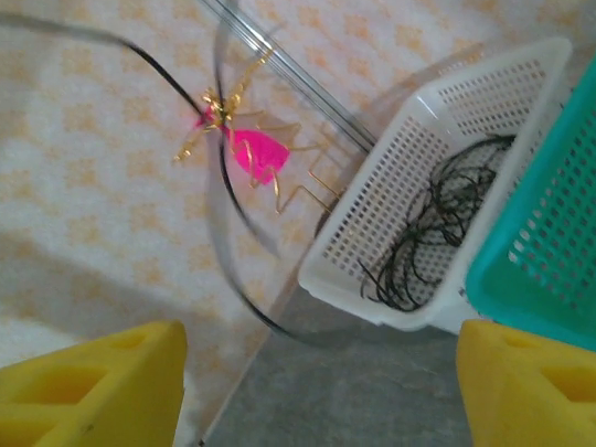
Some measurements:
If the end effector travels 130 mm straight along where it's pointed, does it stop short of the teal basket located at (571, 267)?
yes
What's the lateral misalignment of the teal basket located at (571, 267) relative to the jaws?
right 0.202 m
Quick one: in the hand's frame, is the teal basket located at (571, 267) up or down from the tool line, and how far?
down 0.144 m
